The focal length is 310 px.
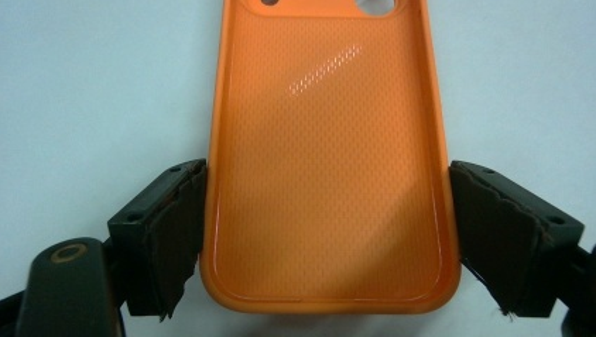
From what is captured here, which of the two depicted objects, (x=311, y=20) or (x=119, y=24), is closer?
(x=311, y=20)

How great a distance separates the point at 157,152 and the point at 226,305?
7.3cm

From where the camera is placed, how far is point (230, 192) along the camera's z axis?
0.092 m

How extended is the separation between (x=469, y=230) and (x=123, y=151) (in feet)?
0.417

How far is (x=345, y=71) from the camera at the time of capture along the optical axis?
10.2 centimetres

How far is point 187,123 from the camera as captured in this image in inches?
5.06

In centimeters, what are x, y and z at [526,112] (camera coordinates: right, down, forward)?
(9.5, -2.4, 12.7)

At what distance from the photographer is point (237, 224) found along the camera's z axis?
0.089 metres

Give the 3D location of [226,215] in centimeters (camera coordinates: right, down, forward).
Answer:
(-2.1, 1.4, 9.0)

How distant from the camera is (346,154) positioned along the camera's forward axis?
0.306 feet

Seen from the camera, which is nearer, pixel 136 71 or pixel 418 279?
pixel 418 279

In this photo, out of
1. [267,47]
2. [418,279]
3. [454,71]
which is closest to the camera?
[418,279]

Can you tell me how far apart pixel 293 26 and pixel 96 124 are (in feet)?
0.303

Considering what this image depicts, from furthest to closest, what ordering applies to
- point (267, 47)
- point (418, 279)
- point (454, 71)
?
point (454, 71)
point (267, 47)
point (418, 279)

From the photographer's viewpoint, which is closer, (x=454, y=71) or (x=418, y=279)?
(x=418, y=279)

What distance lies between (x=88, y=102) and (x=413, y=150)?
0.135m

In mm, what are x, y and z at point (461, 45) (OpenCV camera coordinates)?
(73, -55, 137)

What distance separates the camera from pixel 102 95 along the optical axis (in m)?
0.134

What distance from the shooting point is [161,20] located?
14.5 centimetres

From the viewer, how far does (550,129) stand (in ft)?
0.409

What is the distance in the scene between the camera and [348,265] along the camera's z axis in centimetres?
8.4

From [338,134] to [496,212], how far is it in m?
0.047

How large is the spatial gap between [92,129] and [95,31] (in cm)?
5.1
